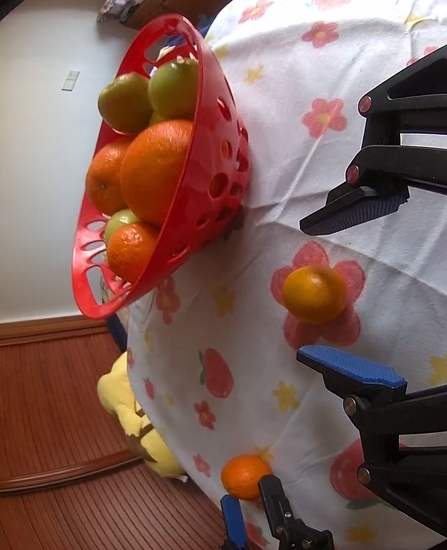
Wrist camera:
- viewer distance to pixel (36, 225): 58 inches
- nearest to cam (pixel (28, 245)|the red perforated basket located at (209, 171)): the red perforated basket located at (209, 171)
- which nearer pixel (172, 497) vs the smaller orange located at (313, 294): the smaller orange located at (313, 294)
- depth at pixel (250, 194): 7 inches
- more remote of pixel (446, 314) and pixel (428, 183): pixel (446, 314)
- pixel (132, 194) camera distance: 6 inches
